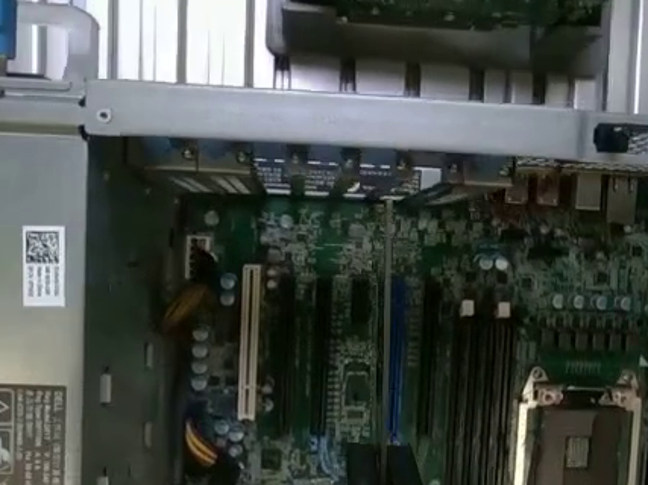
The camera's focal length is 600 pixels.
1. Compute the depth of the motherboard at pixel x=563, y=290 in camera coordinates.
35.0 cm.
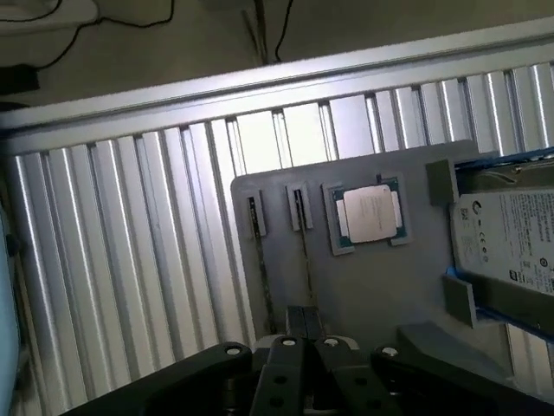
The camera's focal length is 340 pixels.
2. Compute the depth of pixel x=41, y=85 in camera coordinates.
118.4 cm.
